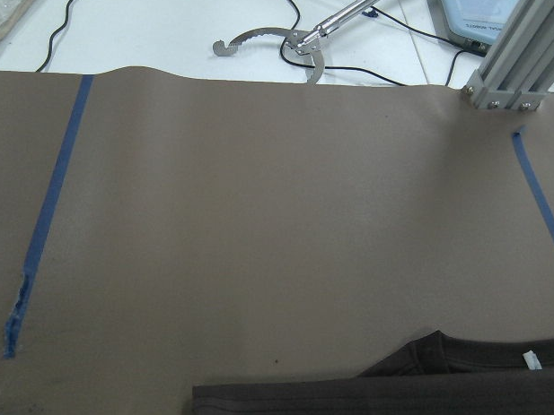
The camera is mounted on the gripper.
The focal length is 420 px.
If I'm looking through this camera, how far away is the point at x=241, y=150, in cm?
35.6
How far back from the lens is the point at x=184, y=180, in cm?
33.3
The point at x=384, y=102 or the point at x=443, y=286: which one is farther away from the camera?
point at x=384, y=102
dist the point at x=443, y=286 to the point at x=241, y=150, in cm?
19.2
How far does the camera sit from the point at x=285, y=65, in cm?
58.4
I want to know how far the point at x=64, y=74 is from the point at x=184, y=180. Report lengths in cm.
16.8
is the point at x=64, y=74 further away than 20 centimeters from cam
Yes
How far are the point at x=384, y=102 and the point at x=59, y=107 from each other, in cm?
29.7
